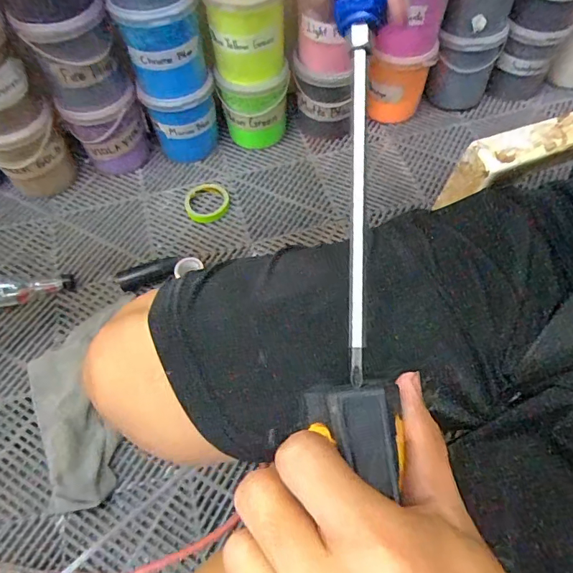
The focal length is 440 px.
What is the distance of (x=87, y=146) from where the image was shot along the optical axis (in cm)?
94.4

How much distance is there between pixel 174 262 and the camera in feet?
2.82

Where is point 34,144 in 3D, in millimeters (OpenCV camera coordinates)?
(-514, -290, 900)

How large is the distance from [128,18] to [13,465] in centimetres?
77.1

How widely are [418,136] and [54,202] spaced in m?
0.85

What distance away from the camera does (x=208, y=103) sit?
90.9 centimetres

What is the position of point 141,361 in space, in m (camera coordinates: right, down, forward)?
(-0.076, 0.039, 0.231)

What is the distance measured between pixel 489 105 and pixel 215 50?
0.69 meters

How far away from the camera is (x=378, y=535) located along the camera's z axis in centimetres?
13.3

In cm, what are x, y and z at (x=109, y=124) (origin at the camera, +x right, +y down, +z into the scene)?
(-36.7, -33.6, 91.3)

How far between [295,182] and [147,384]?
823mm

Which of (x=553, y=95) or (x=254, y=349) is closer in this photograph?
(x=254, y=349)

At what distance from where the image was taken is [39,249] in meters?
0.92

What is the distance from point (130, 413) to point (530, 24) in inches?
44.31

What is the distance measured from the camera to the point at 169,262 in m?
0.86

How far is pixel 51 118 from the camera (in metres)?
0.87

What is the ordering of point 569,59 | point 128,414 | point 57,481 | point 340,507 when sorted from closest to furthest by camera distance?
1. point 340,507
2. point 128,414
3. point 57,481
4. point 569,59

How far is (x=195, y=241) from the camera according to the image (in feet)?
3.01

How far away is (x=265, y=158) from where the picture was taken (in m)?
1.04

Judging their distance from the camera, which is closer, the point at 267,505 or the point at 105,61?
the point at 267,505

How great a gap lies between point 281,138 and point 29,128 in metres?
0.53

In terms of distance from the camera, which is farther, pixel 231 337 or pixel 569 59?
pixel 569 59

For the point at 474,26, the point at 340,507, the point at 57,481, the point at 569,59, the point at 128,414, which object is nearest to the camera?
the point at 340,507
